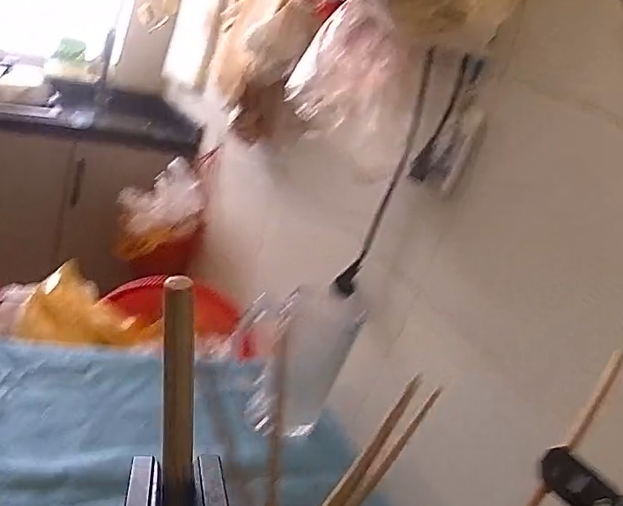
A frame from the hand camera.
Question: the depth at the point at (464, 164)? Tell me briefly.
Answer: Looking through the camera, the point at (464, 164) is about 66.2 cm away.

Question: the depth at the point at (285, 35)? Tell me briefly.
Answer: Looking through the camera, the point at (285, 35) is about 93.5 cm away.

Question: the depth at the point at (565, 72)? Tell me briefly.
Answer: Looking through the camera, the point at (565, 72) is about 53.9 cm away.

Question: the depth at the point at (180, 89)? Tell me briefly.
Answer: Looking through the camera, the point at (180, 89) is about 167.4 cm away.

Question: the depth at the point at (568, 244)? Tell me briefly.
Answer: Looking through the camera, the point at (568, 244) is about 52.7 cm away.

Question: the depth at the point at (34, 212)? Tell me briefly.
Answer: Looking through the camera, the point at (34, 212) is about 132.1 cm away.

